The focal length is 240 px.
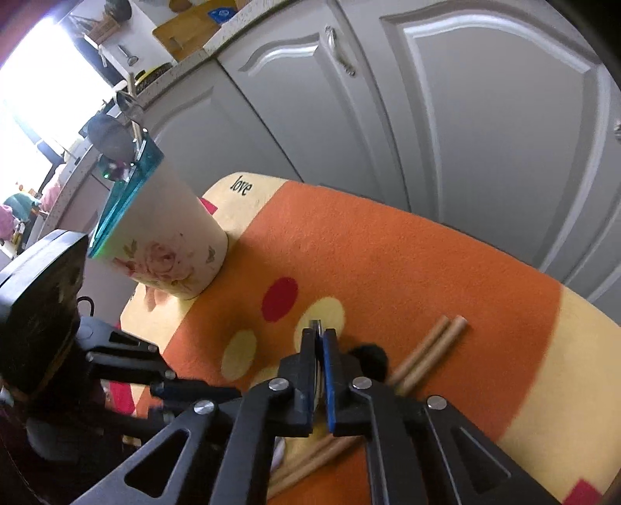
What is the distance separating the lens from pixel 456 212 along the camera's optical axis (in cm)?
45.6

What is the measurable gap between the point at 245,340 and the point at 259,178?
19.9cm

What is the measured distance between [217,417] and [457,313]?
0.407 feet

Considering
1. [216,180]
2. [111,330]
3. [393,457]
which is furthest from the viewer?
[216,180]

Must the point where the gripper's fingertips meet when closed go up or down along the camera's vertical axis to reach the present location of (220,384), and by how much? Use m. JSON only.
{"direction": "down", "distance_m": 0.046}

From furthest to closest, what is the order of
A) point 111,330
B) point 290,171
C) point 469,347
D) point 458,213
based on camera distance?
point 290,171
point 458,213
point 111,330
point 469,347

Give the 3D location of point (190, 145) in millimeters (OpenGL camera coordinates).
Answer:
(-345, 367, -539)

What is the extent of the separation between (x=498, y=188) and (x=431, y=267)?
0.35 meters

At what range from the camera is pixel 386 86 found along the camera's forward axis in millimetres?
297

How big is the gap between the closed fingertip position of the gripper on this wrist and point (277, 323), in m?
0.04

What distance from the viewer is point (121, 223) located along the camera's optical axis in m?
0.13

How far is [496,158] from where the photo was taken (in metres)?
0.27

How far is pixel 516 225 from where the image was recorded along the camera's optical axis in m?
0.34

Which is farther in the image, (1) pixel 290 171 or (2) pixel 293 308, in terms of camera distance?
(1) pixel 290 171

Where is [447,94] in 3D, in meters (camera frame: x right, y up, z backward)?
(0.201, 0.269, -0.237)

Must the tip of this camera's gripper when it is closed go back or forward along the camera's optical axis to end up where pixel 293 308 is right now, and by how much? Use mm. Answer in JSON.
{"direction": "forward", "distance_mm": 34}

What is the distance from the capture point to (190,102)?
1.534 ft

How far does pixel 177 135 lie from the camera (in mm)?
498

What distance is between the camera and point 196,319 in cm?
20.4

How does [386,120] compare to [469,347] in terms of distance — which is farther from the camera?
[386,120]

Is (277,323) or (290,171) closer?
(277,323)

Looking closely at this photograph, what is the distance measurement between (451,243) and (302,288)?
0.10 meters

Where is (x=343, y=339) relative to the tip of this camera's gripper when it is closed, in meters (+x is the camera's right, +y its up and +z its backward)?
(0.017, -0.001, -0.008)

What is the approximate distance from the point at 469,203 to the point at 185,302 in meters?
0.52

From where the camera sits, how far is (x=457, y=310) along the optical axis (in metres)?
0.11

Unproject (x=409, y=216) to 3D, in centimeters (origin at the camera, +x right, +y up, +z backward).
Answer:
(6.8, 4.2, -15.6)

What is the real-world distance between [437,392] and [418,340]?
3.1 centimetres
